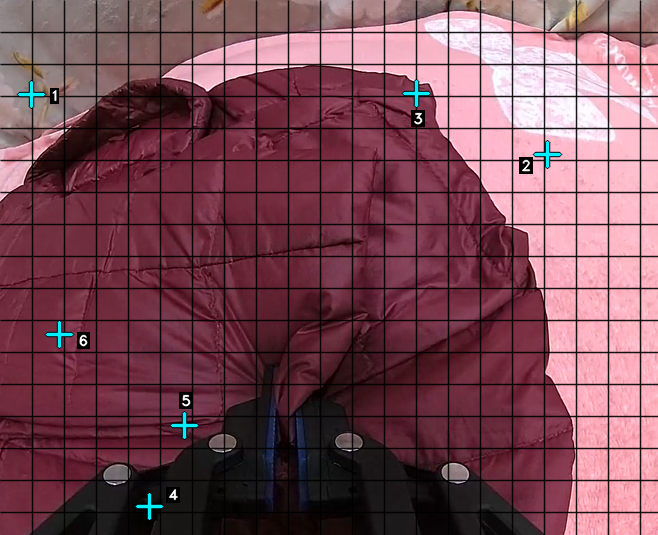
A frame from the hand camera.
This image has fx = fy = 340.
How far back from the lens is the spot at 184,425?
Along the camera's viewing axis, the spot at 184,425 is 0.102 metres out.
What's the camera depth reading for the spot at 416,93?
The spot at 416,93 is at a depth of 0.186 metres.
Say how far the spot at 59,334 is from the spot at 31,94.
The distance of the spot at 59,334 from the spot at 31,94 is about 0.490 metres.
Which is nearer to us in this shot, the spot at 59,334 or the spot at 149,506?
In the depth comparison of the spot at 59,334 and the spot at 149,506, the closer one is the spot at 149,506.
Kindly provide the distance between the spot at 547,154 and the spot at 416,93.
The distance of the spot at 547,154 from the spot at 416,93 is about 0.093 metres.
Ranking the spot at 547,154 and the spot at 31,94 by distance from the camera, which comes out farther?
Ranking the spot at 547,154 and the spot at 31,94 by depth, the farther comes out as the spot at 31,94.
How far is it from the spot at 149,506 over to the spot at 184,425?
A string stretched from the spot at 149,506 to the spot at 184,425 would measure 0.052 metres.
